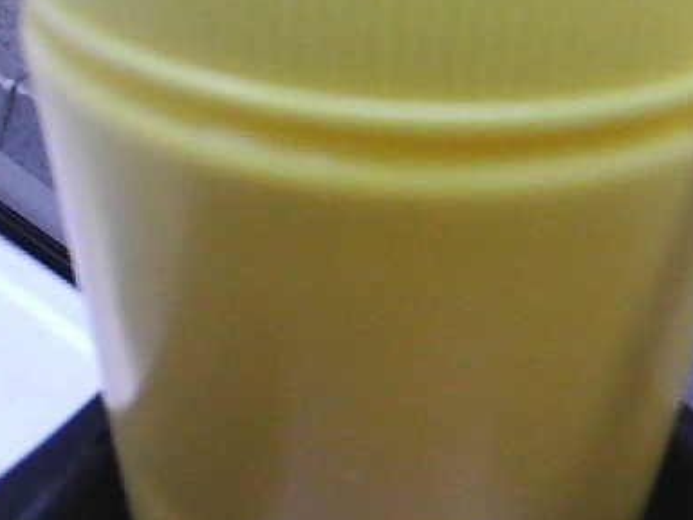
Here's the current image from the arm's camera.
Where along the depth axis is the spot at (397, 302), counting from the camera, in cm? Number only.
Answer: 6
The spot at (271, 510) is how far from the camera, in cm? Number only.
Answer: 8
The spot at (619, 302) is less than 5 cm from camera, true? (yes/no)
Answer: no
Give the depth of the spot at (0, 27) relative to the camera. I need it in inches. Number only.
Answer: 14
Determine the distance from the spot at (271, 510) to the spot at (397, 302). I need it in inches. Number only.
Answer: 1
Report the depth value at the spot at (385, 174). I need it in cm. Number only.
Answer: 6
